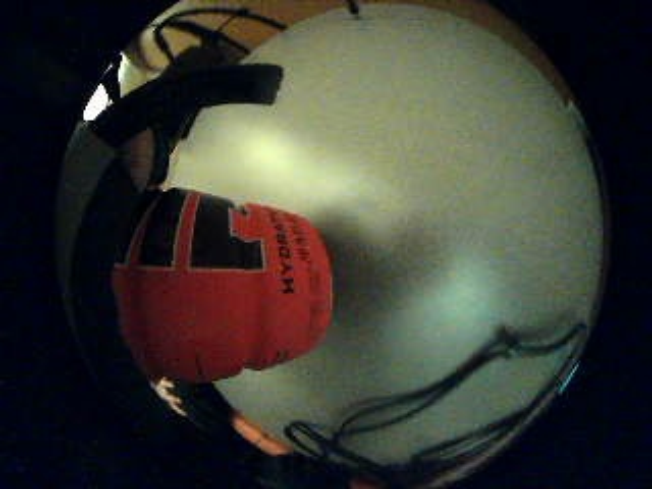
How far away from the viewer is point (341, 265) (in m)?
0.081

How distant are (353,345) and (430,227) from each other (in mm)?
79

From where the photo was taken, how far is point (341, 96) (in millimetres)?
79

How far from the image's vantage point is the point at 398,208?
7.0cm

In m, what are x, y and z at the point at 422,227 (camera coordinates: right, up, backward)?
(0.044, 0.004, -0.066)

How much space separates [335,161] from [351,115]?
34 millimetres

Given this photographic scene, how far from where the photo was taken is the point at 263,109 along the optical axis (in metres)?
0.103

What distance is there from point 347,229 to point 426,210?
0.041 meters

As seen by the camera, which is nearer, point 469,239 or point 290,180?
point 469,239

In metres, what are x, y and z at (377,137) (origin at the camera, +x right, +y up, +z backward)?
(0.026, 0.054, -0.074)

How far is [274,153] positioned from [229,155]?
0.192 ft

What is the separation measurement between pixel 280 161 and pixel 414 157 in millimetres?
82

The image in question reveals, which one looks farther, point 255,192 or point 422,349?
point 255,192

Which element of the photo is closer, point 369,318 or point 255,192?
point 369,318

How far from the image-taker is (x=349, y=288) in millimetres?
80

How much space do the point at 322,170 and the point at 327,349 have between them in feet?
0.367

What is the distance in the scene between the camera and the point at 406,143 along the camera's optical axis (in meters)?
0.068

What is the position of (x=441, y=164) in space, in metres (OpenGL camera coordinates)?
(0.055, 0.036, -0.062)

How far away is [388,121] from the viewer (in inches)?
2.79

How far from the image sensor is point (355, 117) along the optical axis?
0.078 meters

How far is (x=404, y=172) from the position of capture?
0.069 meters
